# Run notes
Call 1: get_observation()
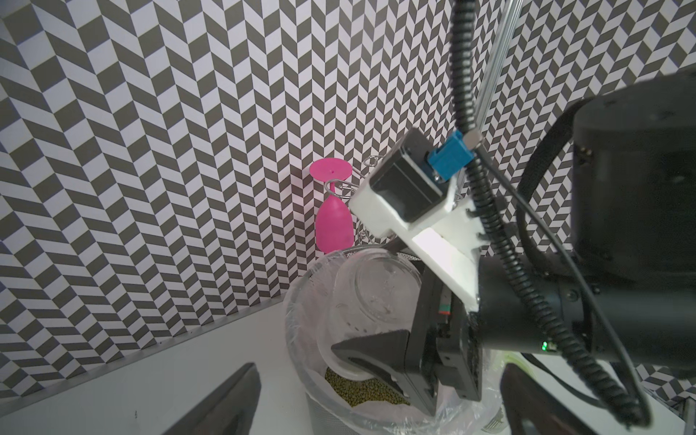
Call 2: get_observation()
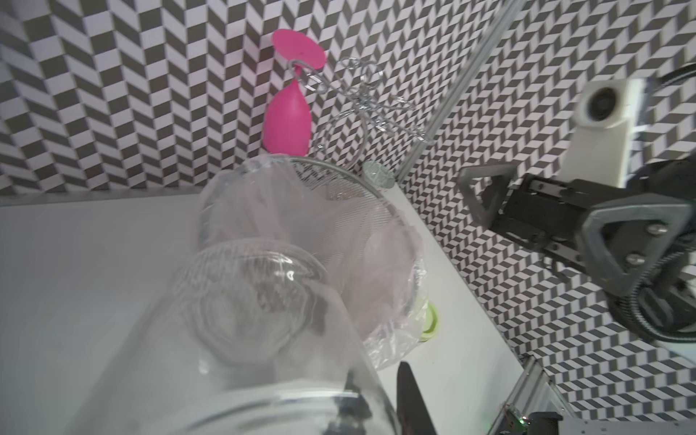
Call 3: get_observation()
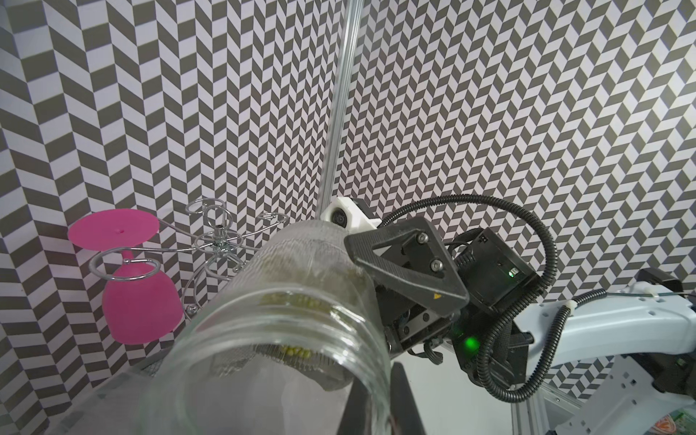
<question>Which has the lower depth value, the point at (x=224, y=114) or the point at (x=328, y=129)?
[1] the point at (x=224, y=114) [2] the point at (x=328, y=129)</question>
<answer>[1] the point at (x=224, y=114)</answer>
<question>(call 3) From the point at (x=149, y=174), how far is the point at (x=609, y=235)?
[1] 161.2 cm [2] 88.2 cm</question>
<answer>[2] 88.2 cm</answer>
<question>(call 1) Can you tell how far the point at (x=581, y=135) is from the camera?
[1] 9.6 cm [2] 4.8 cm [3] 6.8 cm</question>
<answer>[1] 9.6 cm</answer>
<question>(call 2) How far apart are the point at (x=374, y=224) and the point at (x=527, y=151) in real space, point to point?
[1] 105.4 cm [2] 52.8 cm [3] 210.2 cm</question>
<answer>[2] 52.8 cm</answer>
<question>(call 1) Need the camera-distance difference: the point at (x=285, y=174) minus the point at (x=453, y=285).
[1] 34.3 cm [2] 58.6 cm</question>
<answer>[1] 34.3 cm</answer>
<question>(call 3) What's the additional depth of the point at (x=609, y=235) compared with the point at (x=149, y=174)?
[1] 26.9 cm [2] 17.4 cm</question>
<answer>[2] 17.4 cm</answer>
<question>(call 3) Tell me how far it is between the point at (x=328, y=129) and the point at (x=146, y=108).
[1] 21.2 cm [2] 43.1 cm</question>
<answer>[2] 43.1 cm</answer>
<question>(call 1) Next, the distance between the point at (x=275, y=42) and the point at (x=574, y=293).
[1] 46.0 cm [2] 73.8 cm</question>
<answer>[1] 46.0 cm</answer>
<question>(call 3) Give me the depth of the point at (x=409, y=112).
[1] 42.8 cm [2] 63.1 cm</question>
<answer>[2] 63.1 cm</answer>
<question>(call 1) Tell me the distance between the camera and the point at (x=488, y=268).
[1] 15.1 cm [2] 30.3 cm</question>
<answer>[1] 15.1 cm</answer>
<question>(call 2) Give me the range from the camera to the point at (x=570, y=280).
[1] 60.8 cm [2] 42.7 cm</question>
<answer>[1] 60.8 cm</answer>
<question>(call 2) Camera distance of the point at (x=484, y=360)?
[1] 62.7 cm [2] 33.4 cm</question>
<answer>[1] 62.7 cm</answer>
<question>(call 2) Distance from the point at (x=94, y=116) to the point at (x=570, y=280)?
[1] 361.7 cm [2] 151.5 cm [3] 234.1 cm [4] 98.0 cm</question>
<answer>[4] 98.0 cm</answer>
